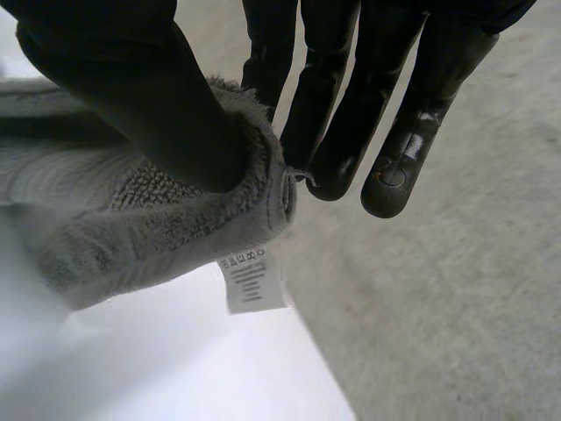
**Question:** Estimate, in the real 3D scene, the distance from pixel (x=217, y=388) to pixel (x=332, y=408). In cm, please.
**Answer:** ~31.0 cm

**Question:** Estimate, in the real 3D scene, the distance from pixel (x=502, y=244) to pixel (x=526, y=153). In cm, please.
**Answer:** ~15.7 cm

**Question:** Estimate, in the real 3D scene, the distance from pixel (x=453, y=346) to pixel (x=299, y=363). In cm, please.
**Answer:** ~28.9 cm

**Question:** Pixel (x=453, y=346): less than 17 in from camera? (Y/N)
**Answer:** N

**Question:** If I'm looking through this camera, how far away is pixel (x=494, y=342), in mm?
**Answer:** ~609 mm

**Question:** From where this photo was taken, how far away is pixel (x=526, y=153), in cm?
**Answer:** ~57.3 cm

